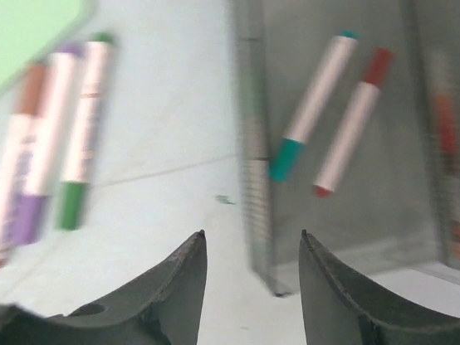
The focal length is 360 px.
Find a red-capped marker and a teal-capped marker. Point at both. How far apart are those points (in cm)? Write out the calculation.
Red-capped marker: pixel (366, 93), depth ≈ 28.1 cm
Teal-capped marker: pixel (342, 46), depth ≈ 25.9 cm
Offset in the image plane ≈ 3.7 cm
Depth offset = 28.1 − 25.9 = 2.2 cm
Straight-line distance = √(offset in the image plane² + depth offset²) = √(3.7² + 2.2²) = 4.3 cm
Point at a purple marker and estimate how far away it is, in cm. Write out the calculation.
Location: (63, 58)
Opposite edges: (23, 243), (67, 44)
Size in pixels = √((67 − 23)² + (243 − 44)²) = 204 px
Physical size ≈ 12.4 cm
Depth = focal length × physical size / size in pixels = 360 × 12.4 / 204 = 21.9 cm
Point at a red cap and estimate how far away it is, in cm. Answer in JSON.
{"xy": [376, 72], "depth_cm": 28.4}
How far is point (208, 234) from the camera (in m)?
0.256
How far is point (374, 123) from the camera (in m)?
0.291
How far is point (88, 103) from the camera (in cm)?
21.8
